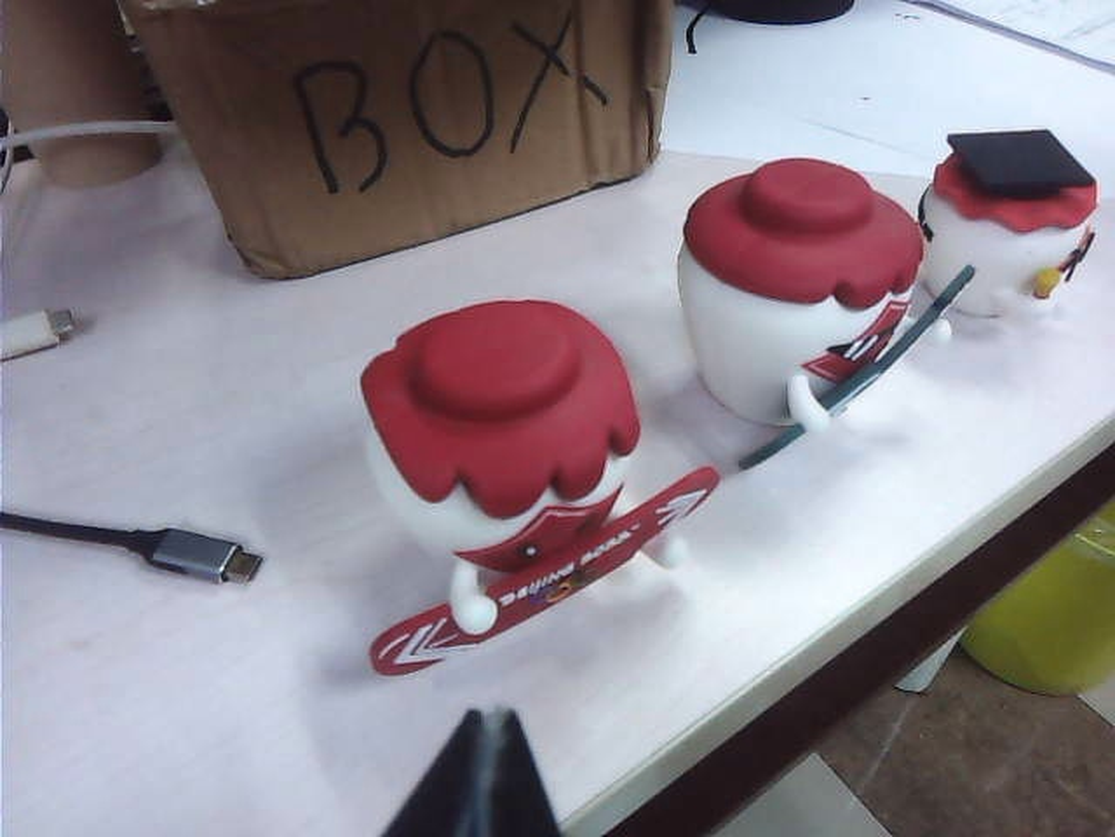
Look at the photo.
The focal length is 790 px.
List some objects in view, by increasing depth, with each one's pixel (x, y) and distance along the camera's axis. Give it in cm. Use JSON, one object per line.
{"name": "red and white figurine", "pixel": [507, 433], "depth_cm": 16.5}
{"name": "red and white figurine", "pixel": [795, 276], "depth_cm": 20.4}
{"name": "red and white figurine", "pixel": [1014, 206], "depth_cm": 25.1}
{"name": "cardboard box", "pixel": [323, 133], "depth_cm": 28.5}
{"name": "white USB cable", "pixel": [39, 330], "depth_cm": 29.2}
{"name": "brown paper roll", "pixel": [61, 61], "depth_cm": 34.0}
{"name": "white USB cable", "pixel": [81, 129], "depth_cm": 35.5}
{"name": "yellow-green bucket", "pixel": [1053, 630], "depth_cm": 75.2}

